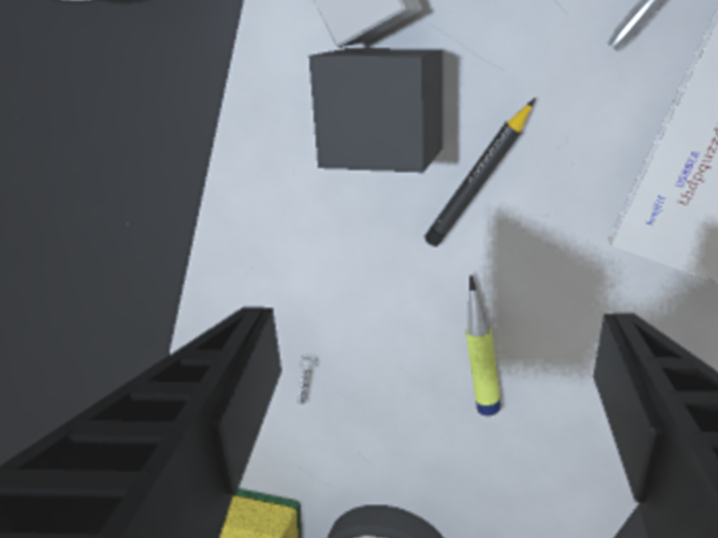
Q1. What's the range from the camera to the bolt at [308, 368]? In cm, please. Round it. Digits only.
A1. 36

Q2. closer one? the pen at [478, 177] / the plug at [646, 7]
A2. plug

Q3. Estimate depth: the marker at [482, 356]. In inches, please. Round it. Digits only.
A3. 12

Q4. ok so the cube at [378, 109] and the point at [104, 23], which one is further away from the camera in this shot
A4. point at [104, 23]

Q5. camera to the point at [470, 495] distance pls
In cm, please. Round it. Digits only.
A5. 37

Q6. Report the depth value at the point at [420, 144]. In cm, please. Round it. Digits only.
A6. 24

